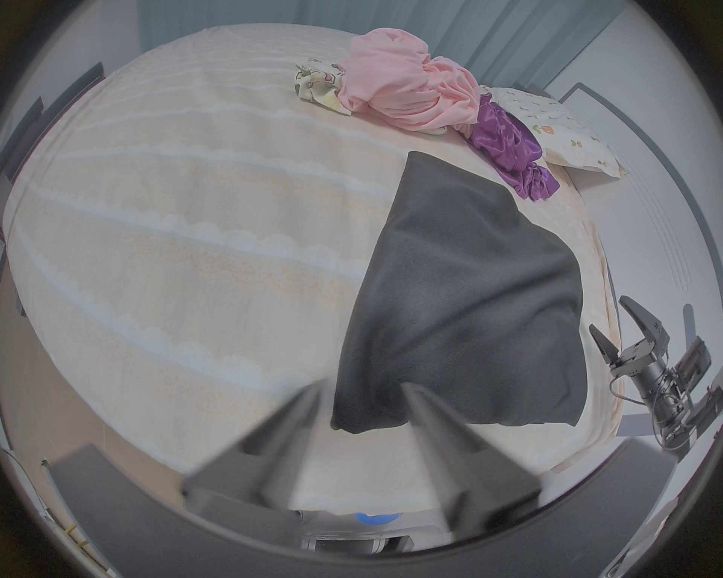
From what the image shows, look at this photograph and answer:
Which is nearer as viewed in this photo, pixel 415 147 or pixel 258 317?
pixel 258 317

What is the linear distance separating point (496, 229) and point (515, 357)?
0.123 metres

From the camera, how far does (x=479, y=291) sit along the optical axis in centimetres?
13.7

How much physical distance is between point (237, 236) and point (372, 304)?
0.100 meters

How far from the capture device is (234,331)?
0.098 m

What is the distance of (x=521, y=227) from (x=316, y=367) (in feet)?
0.853

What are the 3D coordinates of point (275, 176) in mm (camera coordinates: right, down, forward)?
(-67, -89, 134)

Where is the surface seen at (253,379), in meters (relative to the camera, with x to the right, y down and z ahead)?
(-0.059, 0.050, 0.094)

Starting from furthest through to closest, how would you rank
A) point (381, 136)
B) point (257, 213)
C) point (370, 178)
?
point (381, 136) → point (370, 178) → point (257, 213)

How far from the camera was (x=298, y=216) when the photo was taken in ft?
0.425

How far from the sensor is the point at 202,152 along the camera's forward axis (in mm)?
123

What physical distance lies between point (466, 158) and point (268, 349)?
0.332m

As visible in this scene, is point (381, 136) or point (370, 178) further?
point (381, 136)

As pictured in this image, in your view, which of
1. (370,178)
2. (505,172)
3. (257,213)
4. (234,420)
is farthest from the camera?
(505,172)

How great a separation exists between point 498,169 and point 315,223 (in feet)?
1.060

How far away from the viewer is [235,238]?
0.113 metres

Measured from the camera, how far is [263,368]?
9.7 centimetres

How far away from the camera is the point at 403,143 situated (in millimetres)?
192

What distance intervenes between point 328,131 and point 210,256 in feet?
0.546

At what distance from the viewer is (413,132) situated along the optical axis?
20.8 centimetres

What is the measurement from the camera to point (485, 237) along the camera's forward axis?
161 mm

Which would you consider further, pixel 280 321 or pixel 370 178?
pixel 370 178

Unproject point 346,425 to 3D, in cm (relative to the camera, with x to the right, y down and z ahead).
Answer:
(-0.8, 7.8, 9.8)
